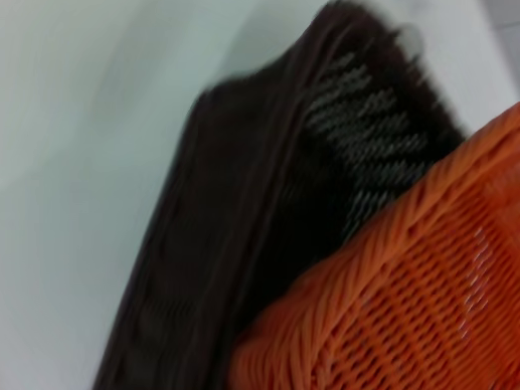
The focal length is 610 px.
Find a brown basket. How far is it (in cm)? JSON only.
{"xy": [241, 244], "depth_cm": 24.5}
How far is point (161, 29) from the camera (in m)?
0.348
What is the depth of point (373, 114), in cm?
40.0
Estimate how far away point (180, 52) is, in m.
0.357
